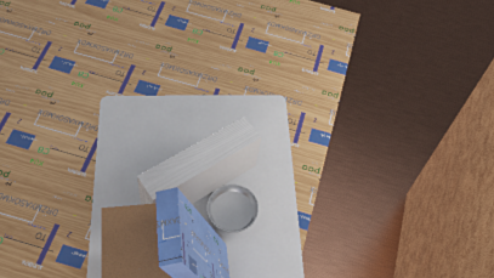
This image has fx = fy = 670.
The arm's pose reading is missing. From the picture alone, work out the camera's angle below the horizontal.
Approximately 60°
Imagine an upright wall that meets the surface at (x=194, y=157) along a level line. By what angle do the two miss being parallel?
Approximately 90°
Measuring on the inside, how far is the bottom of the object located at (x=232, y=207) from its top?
Approximately 0.012m
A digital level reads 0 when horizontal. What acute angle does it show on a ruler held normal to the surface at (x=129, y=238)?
Approximately 90°
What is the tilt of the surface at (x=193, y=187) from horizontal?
Approximately 90°
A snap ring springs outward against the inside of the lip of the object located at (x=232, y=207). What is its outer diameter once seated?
Approximately 0.084m
